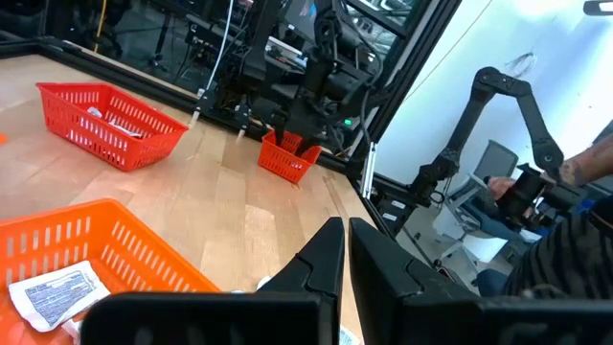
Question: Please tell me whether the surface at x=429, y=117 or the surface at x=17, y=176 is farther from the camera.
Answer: It would be the surface at x=429, y=117.

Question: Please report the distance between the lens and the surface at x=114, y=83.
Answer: The depth is 69.5 centimetres.

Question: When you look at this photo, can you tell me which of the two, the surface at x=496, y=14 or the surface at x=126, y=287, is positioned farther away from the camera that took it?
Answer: the surface at x=496, y=14

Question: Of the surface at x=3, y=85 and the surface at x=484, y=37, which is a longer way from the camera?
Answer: The surface at x=484, y=37 is the more distant one.

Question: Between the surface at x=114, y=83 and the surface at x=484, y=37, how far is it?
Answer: The distance is about 316.3 centimetres.

